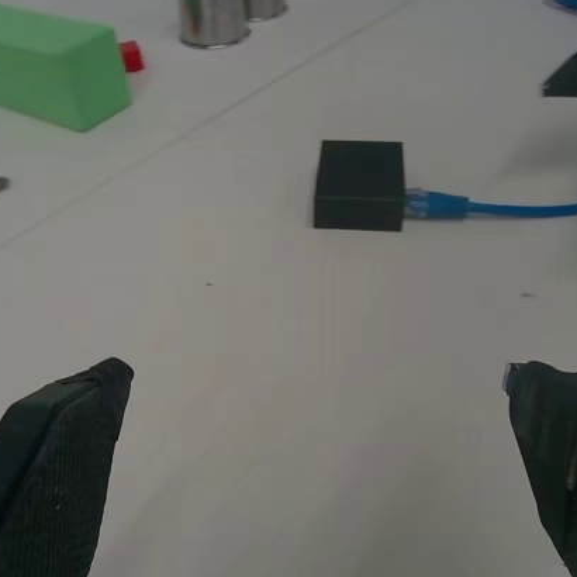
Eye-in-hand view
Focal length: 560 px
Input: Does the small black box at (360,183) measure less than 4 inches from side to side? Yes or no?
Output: Yes.
